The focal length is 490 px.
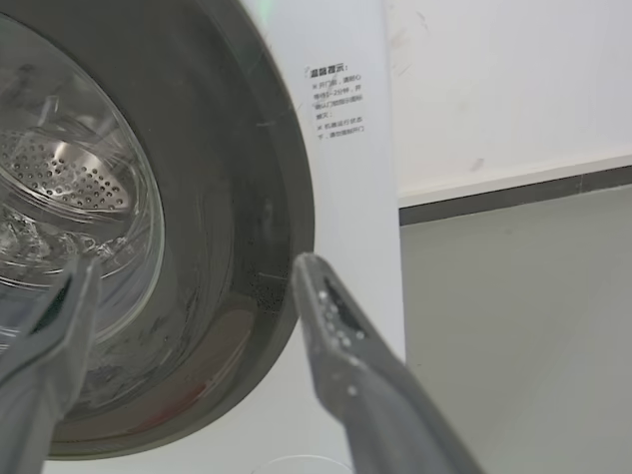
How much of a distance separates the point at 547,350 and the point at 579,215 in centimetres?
35.7

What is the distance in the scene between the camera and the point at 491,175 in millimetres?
1018

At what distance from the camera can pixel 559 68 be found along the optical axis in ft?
3.006

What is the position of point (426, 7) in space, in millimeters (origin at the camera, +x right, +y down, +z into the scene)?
(167, -359, 829)

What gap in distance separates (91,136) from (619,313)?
779 mm

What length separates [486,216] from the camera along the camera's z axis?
1.071 metres

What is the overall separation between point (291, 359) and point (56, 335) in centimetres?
36.2

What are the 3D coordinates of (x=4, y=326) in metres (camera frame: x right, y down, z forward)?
(-0.277, 0.082, 0.389)

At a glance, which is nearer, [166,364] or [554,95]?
[166,364]

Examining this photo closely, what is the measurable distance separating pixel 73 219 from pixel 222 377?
0.607ft

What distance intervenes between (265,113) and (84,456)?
0.344 metres

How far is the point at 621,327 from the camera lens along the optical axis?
79.3cm

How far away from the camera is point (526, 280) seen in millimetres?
899

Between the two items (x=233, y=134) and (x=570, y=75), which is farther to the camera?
(x=570, y=75)

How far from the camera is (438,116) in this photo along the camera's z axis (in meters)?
0.936

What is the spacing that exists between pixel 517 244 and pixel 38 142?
0.854m

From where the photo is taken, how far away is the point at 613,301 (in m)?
0.837

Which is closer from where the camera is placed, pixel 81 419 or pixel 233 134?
pixel 233 134

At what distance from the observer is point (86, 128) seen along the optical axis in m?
0.339

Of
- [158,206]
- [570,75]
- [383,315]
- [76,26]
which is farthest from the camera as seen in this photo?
[570,75]

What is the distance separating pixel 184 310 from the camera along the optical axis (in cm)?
34.5

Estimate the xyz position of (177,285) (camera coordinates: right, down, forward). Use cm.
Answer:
(-9.8, 3.5, 34.0)

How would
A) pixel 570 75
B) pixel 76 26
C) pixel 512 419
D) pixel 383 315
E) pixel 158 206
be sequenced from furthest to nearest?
1. pixel 570 75
2. pixel 512 419
3. pixel 383 315
4. pixel 158 206
5. pixel 76 26
